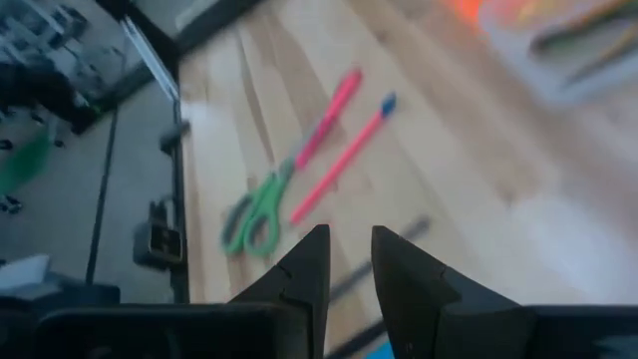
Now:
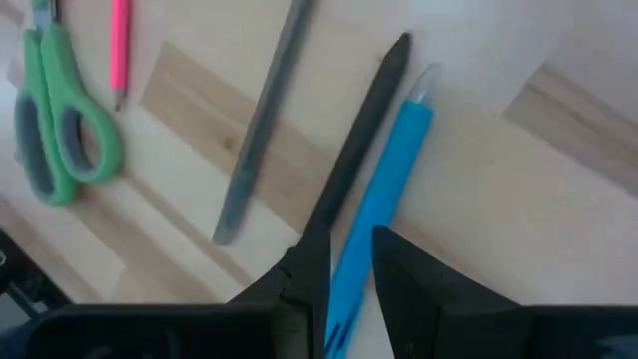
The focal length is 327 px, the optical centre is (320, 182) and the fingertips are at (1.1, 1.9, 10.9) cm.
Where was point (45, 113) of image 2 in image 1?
[253, 209]
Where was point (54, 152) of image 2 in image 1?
[243, 228]
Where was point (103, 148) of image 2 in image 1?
[266, 241]
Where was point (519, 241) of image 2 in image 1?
out of view
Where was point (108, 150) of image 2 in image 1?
[267, 243]
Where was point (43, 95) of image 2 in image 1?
[258, 201]
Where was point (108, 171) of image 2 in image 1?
[261, 252]
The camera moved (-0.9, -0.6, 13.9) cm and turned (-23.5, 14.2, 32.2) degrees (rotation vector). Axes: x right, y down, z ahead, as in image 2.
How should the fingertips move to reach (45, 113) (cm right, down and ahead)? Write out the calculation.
Same point in image 1: (253, 209)
Lens distortion: small
Without the rotation = (253, 209) rotated by (23.5, -14.2, -32.2) degrees = (151, 135)
Parallax in x = 151 - 45 = 106 px
Pixels from centre = 151 - 320 = -169 px
Depth = (focal length * move right - pixels from centre * move ahead) / parallax = (327 * (-0.9) - (-169) * 13.9) / 106 = (-294.3 - (-2349.1)) / 106 = 2054.8 / 106 = 19.4 cm
Right of the camera: about -16.6 cm
Down from the camera: about -4.2 cm
From the fingertips = (right, down, depth) - fingertips = (-16.6, -4.2, 19.4) - (1.1, 1.9, 10.9) = (-17.7, -6.1, 8.5) cm
Between the fingers? no
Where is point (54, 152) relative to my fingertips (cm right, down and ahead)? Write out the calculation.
Same point in image 1: (243, 228)
Lens distortion: small
Without the rotation = (243, 228) rotated by (23.5, -14.2, -32.2) degrees = (156, 158)
Parallax in x = 156 - 54 = 102 px
Pixels from centre = 156 - 320 = -164 px
Depth = (focal length * move right - pixels from centre * move ahead) / parallax = (327 * (-0.9) - (-164) * 13.9) / 102 = (-294.3 - (-2279.6)) / 102 = 1985.3 / 102 = 19.5 cm
Right of the camera: about -16.1 cm
Down from the camera: about -1.8 cm
From the fingertips = (right, down, depth) - fingertips = (-16.1, -1.8, 19.5) - (1.1, 1.9, 10.9) = (-17.2, -3.7, 8.6) cm
Between the fingers? no
